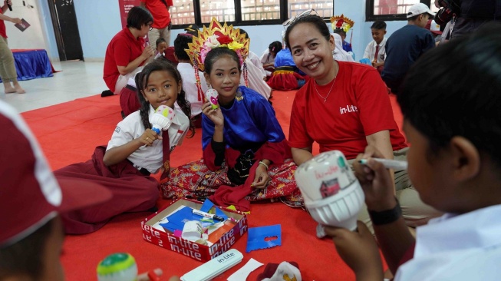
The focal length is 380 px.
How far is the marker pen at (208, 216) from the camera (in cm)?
182.7
